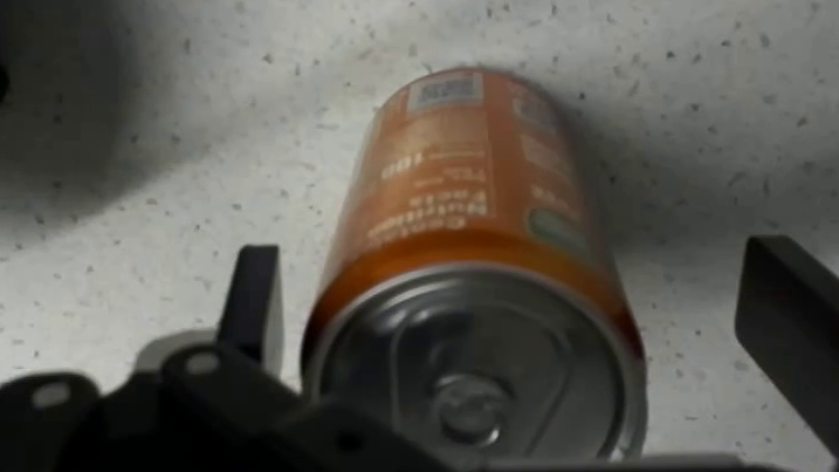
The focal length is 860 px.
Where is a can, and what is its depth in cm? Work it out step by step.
Pixel: (469, 341)
Opposite edges: (324, 274), (613, 262)
Apparent size = sqrt((613 - 324)^2 + (274 - 262)^2) = 289 px
Physical size: about 5.0 cm
Depth = focal length * physical size / apparent size = 860 * 5.0 / 289 = 14.9 cm
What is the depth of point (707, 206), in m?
0.224
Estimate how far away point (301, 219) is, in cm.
23.9
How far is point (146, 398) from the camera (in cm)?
11.6
